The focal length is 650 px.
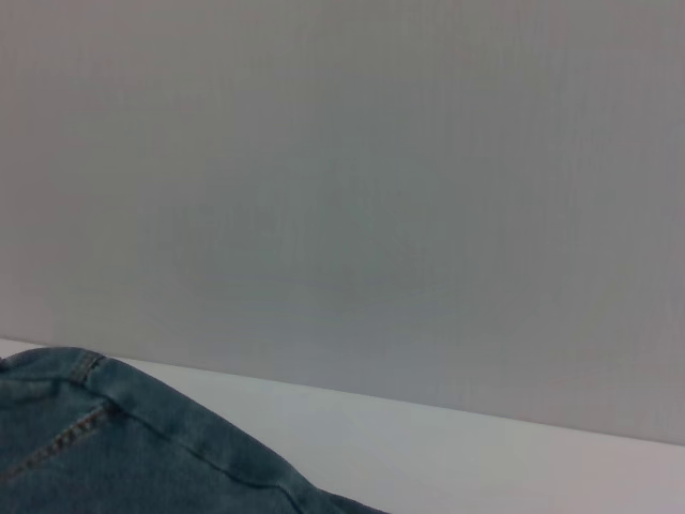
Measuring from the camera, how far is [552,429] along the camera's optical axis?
0.42 metres

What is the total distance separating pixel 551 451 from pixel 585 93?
215 millimetres

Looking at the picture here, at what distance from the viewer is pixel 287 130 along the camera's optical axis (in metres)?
0.40

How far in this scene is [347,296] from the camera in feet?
1.44

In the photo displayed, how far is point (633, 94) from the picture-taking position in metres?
0.33

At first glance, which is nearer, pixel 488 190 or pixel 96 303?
pixel 488 190

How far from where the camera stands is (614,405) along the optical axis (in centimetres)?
40.8

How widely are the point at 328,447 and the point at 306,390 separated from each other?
0.07 metres

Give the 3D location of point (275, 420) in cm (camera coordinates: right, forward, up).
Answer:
(-5.1, 44.5, -11.1)

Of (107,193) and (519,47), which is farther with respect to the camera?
(107,193)

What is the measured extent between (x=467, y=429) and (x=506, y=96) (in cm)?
21.4

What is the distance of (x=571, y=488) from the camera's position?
1.225ft

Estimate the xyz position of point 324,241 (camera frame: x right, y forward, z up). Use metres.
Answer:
(-0.016, 0.425, 0.011)

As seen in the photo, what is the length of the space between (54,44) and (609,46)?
0.34 m

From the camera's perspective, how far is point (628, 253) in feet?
1.20

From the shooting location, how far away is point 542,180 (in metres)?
0.36

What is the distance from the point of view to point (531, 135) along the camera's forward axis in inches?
14.01

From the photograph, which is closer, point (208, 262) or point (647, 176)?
point (647, 176)

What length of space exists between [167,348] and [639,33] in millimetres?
388

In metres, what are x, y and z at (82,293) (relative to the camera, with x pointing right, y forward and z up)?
(-0.210, 0.514, -0.028)
